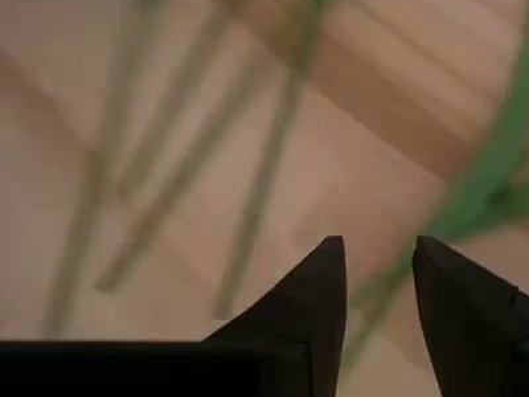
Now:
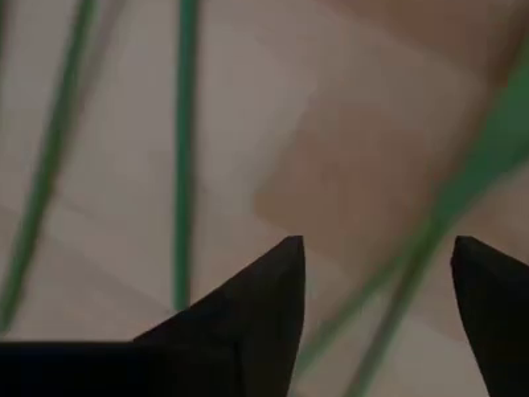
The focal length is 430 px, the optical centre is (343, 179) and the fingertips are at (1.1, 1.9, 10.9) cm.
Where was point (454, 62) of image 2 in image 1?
[427, 168]
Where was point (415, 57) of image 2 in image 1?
[404, 160]
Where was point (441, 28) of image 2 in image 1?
[421, 146]
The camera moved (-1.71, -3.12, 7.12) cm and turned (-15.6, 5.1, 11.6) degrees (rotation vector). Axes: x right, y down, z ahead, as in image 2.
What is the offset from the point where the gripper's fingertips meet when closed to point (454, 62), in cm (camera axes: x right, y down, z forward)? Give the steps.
Same point in image 1: (427, 168)
Lens distortion: small
Without the rotation = (427, 168) rotated by (15.6, -5.1, -11.6) degrees = (375, 35)
Shift in x = 375 - 454 = -79 px
Pixels from centre = 375 - 343 = 32 px
Depth = (focal length * move right - pixels from centre * move ahead) / shift = (430 * (-1.71) - 32 * 7.12) / (-79) = (-735.3 - 227.84) / (-79) = -963.14 / (-79) = 12.2 cm
Right of the camera = (x - centre x) * depth / focal length = (454 - 343) * 12.2 / 430 = 3.1 cm
Down from the camera = (y - centre y) * depth / focal length = (62 - 179) * 12.2 / 430 = -3.3 cm
From the fingertips = (right, down, depth) - fingertips = (3.1, -3.3, 12.2) - (1.1, 1.9, 10.9) = (2.0, -5.2, 1.3) cm
Between the fingers? no
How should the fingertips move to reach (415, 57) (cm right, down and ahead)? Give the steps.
Same point in image 1: (404, 160)
Lens distortion: small
Without the rotation = (404, 160) rotated by (15.6, -5.1, -11.6) degrees = (350, 31)
Shift in x = 350 - 415 = -65 px
Pixels from centre = 350 - 343 = 7 px
Depth = (focal length * move right - pixels from centre * move ahead) / shift = (430 * (-1.71) - 7 * 7.12) / (-65) = (-735.3 - 49.84) / (-65) = -785.14 / (-65) = 12.1 cm
Right of the camera = (x - centre x) * depth / focal length = (415 - 343) * 12.1 / 430 = 2.0 cm
Down from the camera = (y - centre y) * depth / focal length = (57 - 179) * 12.1 / 430 = -3.4 cm
From the fingertips = (right, down, depth) - fingertips = (2.0, -3.4, 12.1) - (1.1, 1.9, 10.9) = (0.9, -5.3, 1.2) cm
Between the fingers? no
